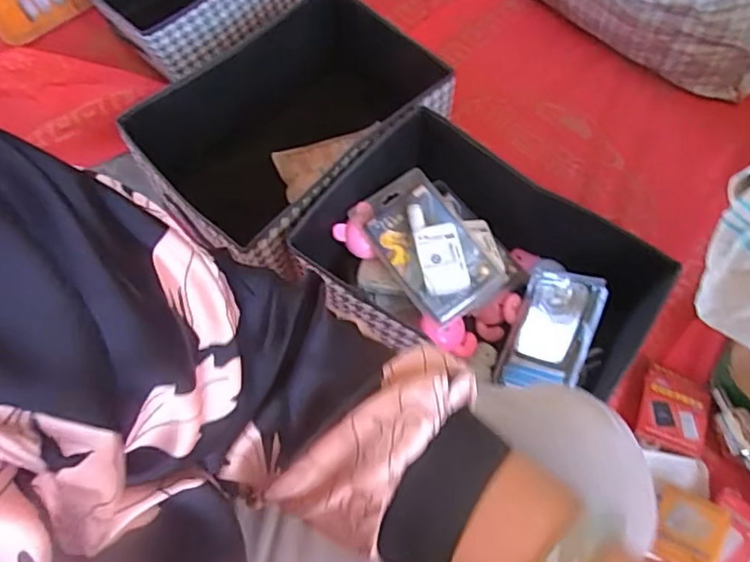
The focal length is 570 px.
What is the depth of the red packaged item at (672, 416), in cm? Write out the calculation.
Edges: (677, 373), (662, 451)
Physical size ≈ 10.7 cm
Apparent size = √((677 - 662)² + (451 - 373)²) = 79 px
Distance = focal length · physical size / apparent size = 570 · 10.7 / 79 = 77.2 cm
